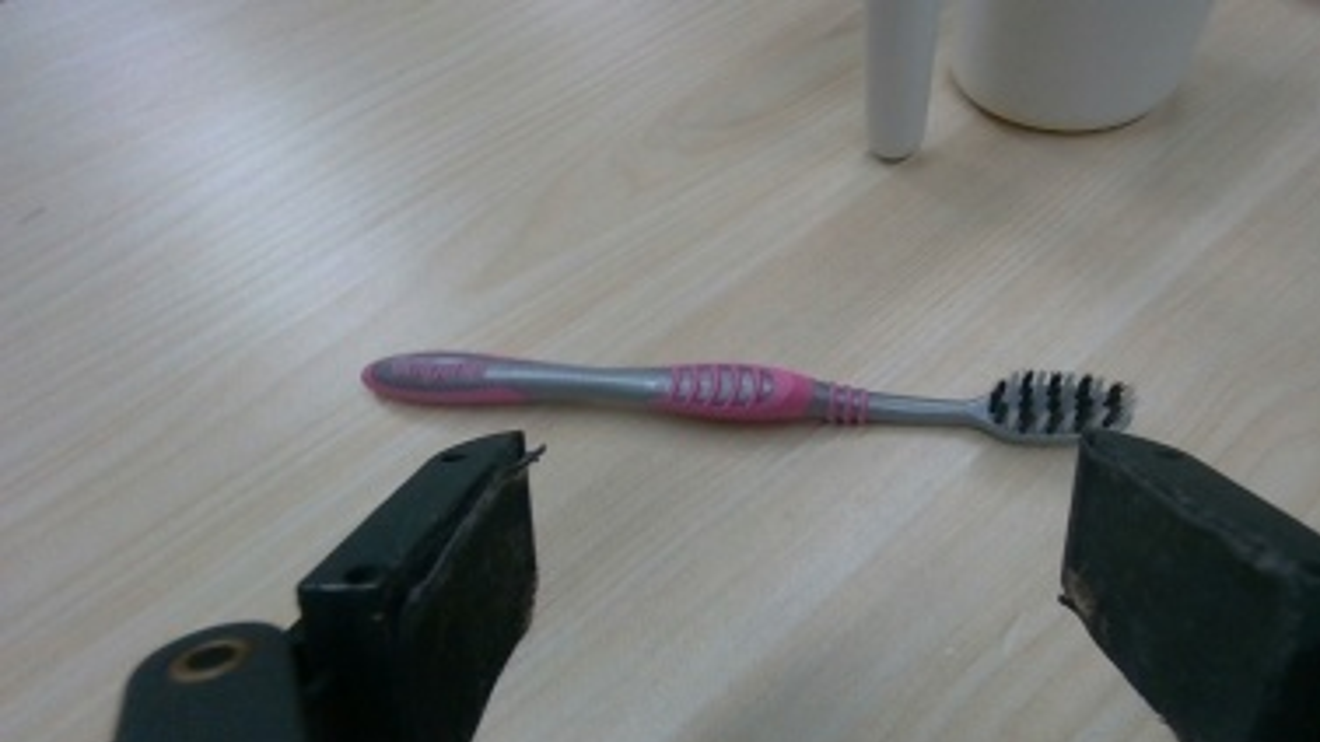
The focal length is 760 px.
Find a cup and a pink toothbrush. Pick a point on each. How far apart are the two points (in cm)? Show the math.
Cup: at (1069, 64), depth ≈ 20.7 cm
Pink toothbrush: at (1045, 407), depth ≈ 16.8 cm
Gap in the image plane ≈ 9.8 cm
Depth gap = 20.7 - 16.8 = 3.9 cm
Distance = sqrt(gap in the image plane^2 + depth gap^2) = sqrt(9.8^2 + 3.9^2) = 10.5 cm
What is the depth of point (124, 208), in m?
0.256
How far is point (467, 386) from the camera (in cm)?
18.8
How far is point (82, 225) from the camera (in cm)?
25.2
